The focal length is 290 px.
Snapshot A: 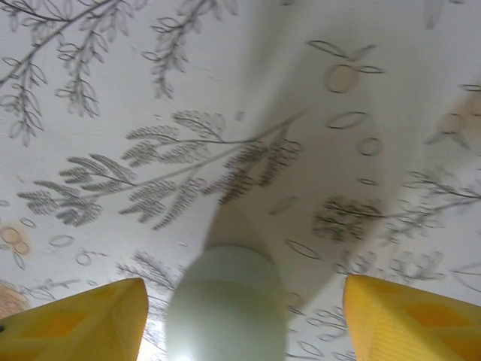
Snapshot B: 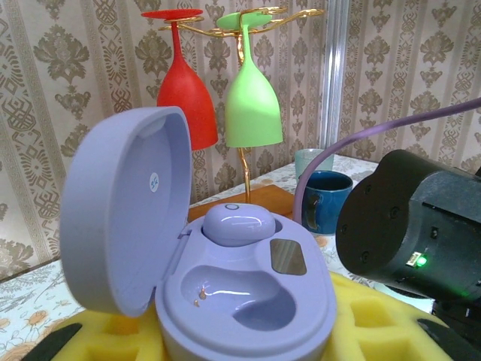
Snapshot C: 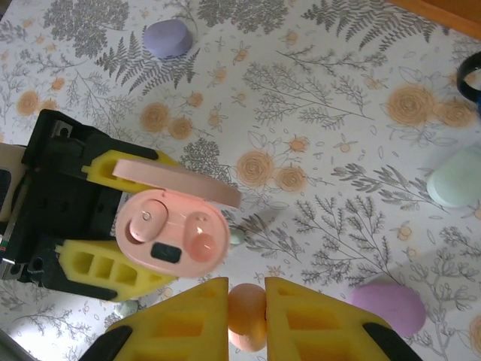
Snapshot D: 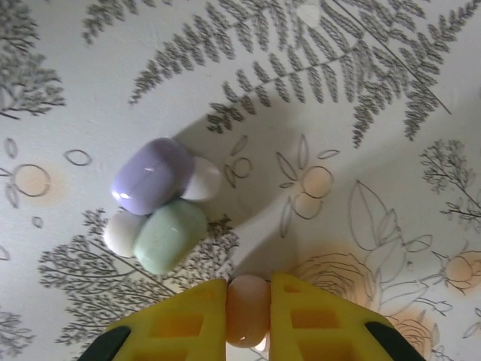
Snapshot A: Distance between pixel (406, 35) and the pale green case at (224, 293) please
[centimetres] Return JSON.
{"estimate_cm": 8.7}
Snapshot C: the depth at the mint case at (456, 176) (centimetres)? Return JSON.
{"estimate_cm": 25.3}
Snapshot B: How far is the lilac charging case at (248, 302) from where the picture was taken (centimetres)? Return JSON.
{"estimate_cm": 6.5}
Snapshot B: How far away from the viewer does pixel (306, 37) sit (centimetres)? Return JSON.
{"estimate_cm": 77.5}
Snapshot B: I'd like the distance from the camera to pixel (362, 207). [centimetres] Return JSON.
{"estimate_cm": 16.4}
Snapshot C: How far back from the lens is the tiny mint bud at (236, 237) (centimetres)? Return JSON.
{"estimate_cm": 31.1}
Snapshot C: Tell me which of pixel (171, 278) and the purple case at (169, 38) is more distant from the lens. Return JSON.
{"estimate": "purple case at (169, 38)"}
